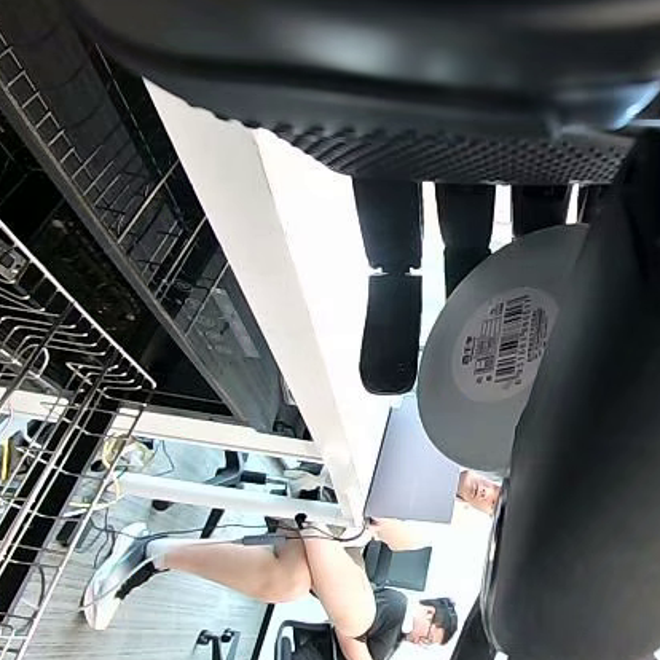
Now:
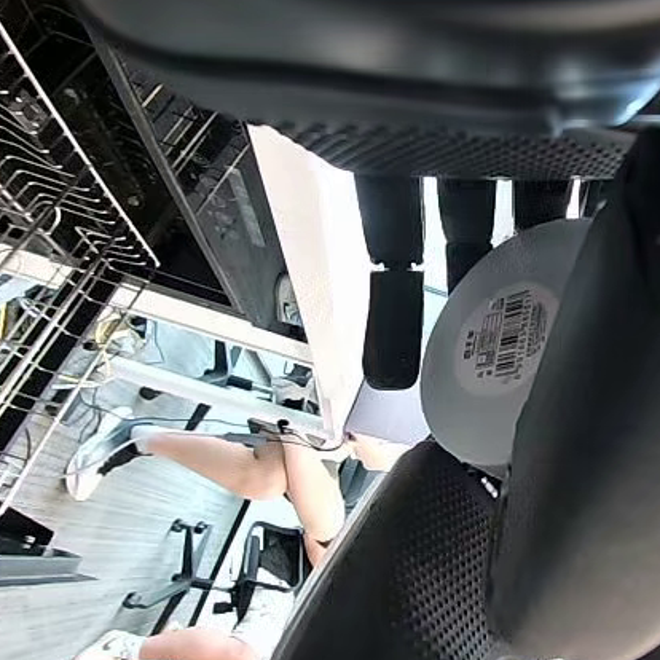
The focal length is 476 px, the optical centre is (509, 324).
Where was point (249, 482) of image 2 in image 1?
[272, 585]
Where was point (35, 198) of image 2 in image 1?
[23, 341]
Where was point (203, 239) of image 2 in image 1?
[195, 356]
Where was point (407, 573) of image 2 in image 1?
out of view
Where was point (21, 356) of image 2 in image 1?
[19, 507]
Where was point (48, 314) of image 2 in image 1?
[44, 458]
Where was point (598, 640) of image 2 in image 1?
moved
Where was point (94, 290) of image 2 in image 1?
[92, 422]
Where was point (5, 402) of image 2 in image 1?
[6, 558]
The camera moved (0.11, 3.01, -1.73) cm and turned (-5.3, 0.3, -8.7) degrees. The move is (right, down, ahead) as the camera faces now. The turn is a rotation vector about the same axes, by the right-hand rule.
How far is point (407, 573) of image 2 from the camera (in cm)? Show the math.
In image 1: out of view, so can't triangulate
Depth ≈ 12.9 cm
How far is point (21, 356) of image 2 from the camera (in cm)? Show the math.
In image 1: (19, 507)
Lens distortion: too large to triangulate
Depth ≈ 53.7 cm
